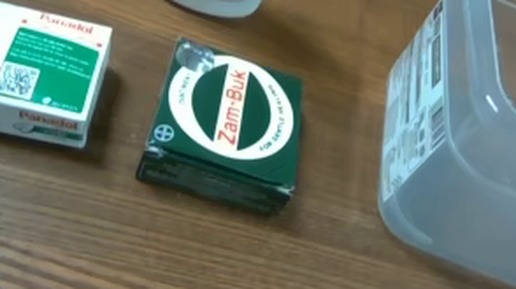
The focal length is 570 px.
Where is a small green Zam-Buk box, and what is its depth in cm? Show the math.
Location: (220, 155)
Edges: (158, 108), (298, 150)
Apparent size = sqrt((298 - 158)^2 + (150 - 108)^2) = 146 px
Actual size ≈ 6.0 cm
Distance = focal length * actual size / apparent size = 570 * 6.0 / 146 = 23.4 cm
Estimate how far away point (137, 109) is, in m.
0.258
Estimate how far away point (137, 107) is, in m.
0.259
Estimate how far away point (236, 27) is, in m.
0.312
